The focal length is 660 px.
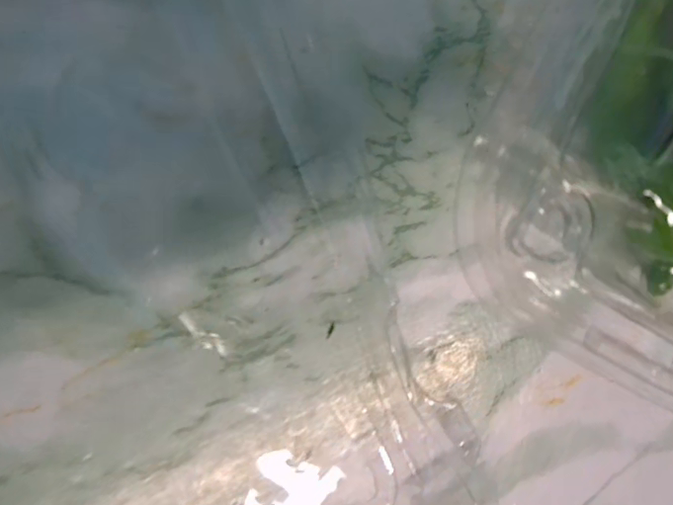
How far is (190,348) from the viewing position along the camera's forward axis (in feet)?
0.46

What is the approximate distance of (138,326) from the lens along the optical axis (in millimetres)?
138

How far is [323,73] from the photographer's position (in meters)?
0.13

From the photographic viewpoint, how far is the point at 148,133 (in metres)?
0.13

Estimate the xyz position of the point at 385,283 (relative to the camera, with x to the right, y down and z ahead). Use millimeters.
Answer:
(11, 6, 146)

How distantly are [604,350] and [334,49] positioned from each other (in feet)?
0.32

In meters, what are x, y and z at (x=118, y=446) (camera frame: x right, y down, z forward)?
(-0.035, 0.032, 0.144)

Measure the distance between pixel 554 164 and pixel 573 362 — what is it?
0.164ft

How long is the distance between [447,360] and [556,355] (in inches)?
1.17

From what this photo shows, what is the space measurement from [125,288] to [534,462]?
101 millimetres

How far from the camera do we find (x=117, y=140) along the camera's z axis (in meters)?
0.13

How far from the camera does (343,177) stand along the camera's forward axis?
13.7cm

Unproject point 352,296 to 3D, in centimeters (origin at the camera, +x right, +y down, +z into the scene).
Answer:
(0.5, 0.8, 14.5)

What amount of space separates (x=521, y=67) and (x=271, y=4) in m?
0.05

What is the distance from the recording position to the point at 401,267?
0.14 m

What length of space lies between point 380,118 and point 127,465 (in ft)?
0.25

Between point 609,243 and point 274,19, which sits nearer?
point 274,19

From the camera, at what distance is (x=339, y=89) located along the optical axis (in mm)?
132

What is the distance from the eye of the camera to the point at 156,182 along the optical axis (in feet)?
0.43
